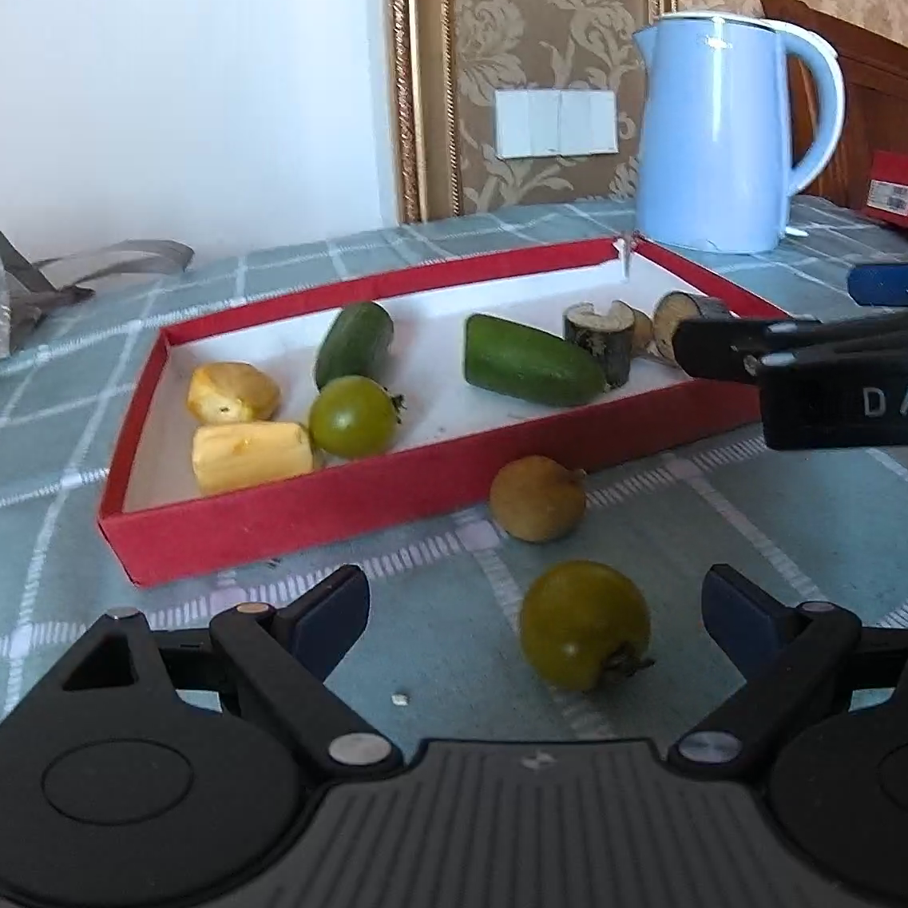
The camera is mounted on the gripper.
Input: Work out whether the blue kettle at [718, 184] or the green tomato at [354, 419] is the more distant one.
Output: The blue kettle, by depth.
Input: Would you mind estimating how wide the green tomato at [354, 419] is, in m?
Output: 0.035 m wide.
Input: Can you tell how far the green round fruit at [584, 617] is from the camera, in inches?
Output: I'd estimate 5.6 in.
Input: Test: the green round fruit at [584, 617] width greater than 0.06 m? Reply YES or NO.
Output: NO
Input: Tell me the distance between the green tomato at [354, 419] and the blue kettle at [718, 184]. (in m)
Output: They're about 0.425 m apart.
